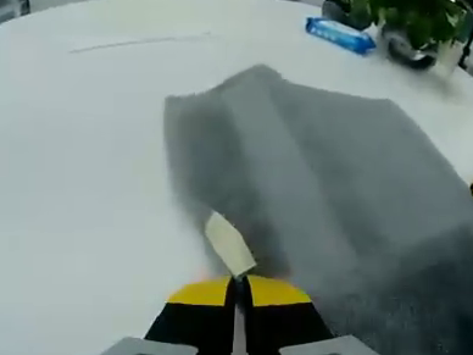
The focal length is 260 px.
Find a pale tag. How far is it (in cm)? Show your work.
Pixel: (229, 244)
Edge pixels: (216, 252), (241, 234)
Size in pixels = sqrt((241 - 216)**2 + (252 - 234)**2) = 31 px
Actual size ~ 1.7 cm
Distance from the camera = focal length * actual size / size in pixels = 260 * 1.7 / 31 = 14.3 cm
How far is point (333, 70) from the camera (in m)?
0.39
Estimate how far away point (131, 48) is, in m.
0.35
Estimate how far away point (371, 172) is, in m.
0.20
